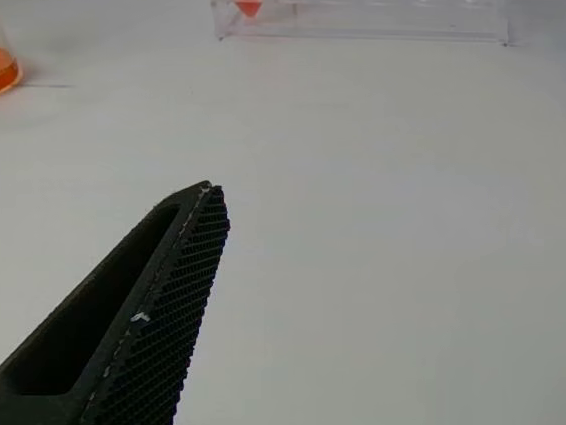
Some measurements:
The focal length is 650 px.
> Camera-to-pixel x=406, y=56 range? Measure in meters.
About 0.491 m.
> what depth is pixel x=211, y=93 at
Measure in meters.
About 0.469 m.
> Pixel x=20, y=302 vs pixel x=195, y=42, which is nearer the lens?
Pixel x=20, y=302.
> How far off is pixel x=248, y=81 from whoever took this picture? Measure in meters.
About 0.478 m.
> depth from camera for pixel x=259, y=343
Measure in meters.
About 0.282 m.
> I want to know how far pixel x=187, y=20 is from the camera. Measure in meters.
About 0.578 m.
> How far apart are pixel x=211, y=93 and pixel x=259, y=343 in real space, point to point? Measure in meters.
About 0.235 m.
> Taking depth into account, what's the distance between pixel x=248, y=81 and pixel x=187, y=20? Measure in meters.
About 0.133 m.
